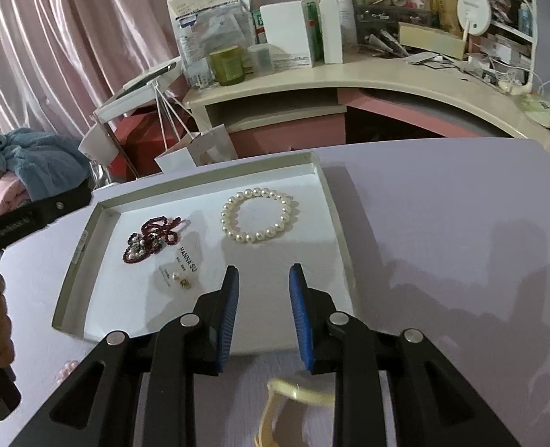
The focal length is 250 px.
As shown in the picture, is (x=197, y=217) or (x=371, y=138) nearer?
(x=197, y=217)

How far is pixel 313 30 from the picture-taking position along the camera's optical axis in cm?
48.8

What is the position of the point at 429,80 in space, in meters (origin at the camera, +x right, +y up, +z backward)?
(0.371, 0.329, -0.429)

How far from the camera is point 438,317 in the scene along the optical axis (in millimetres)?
151

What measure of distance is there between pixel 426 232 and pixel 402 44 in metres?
0.69

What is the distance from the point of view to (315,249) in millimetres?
211

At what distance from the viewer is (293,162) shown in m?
0.26

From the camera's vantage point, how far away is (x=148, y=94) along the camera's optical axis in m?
0.47

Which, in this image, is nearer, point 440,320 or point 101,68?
point 440,320

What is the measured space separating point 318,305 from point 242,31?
0.67m

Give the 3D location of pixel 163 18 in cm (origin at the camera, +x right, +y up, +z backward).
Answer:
(-39.3, 72.8, -58.9)

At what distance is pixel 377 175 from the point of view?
9.95 inches

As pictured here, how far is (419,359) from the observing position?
57 mm

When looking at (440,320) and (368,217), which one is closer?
(440,320)

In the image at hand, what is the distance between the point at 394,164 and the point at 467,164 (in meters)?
0.11

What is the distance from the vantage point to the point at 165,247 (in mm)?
245

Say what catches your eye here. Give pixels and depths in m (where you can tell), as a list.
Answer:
- cream wristwatch (289, 428)
- shallow white cardboard tray (335, 224): 0.203 m
- white pearl bracelet (257, 214)
- cluttered curved counter (345, 73): 0.498 m
- lilac desk (445, 205): 0.210 m

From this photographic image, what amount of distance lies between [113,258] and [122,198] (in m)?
0.09
